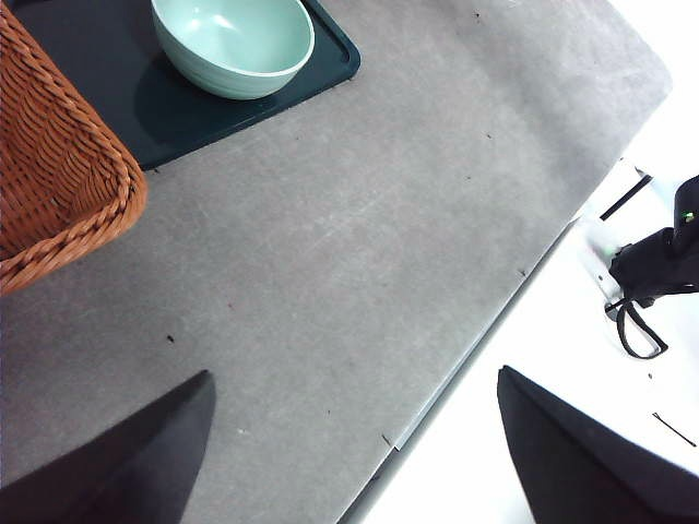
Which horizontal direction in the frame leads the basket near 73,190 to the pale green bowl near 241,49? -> right
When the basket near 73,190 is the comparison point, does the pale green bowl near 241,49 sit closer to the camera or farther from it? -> farther
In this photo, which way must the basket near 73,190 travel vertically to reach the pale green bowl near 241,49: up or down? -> up
